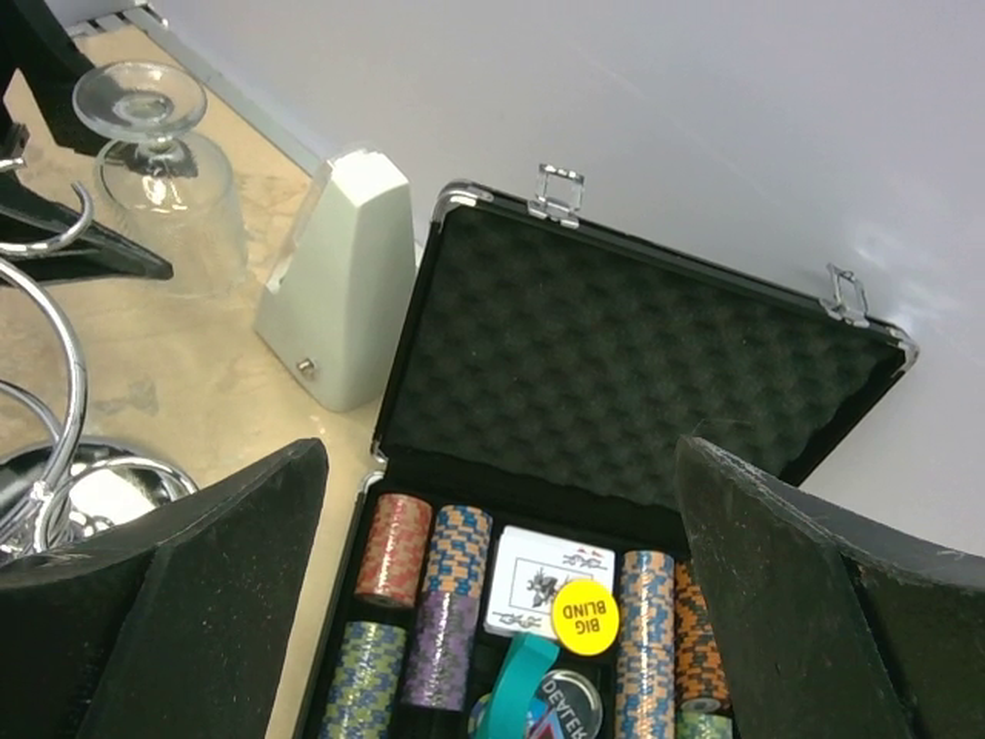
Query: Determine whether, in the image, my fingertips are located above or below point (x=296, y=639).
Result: Above
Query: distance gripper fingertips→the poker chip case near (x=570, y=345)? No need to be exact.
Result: Around 0.23 m
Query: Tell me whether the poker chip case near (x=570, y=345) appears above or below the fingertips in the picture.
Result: Above
